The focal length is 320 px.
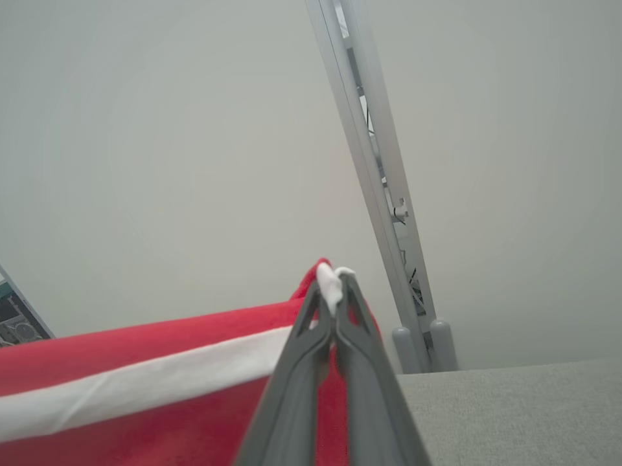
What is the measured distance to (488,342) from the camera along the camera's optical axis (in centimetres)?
59.5

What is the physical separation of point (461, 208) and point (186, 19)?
541mm

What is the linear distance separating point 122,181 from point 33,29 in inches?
12.44

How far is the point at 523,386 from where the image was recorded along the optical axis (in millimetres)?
300

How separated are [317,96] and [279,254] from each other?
0.300 metres

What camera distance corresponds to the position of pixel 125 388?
119 millimetres

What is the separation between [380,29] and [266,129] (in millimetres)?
232

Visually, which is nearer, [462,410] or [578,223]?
[462,410]

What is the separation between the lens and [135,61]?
0.566m

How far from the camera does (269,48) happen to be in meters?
0.498

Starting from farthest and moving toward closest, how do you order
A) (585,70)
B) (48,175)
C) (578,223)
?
(48,175), (578,223), (585,70)

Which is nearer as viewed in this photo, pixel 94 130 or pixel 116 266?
pixel 94 130

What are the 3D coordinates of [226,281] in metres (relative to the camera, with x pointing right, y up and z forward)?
(-0.183, -0.105, 0.705)

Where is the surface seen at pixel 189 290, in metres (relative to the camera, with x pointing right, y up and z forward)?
(-0.277, -0.131, 0.745)

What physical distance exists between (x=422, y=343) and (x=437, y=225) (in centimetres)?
25.2

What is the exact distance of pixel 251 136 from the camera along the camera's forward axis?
1.840 feet

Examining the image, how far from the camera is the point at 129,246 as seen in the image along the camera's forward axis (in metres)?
0.742

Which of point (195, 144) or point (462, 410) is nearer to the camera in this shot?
point (462, 410)

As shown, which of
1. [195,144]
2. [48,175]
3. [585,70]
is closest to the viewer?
[585,70]

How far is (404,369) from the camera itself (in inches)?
25.52

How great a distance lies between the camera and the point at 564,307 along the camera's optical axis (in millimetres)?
517

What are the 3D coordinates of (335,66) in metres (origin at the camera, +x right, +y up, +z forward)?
(0.037, 0.255, 0.485)

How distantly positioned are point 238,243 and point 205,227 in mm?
76
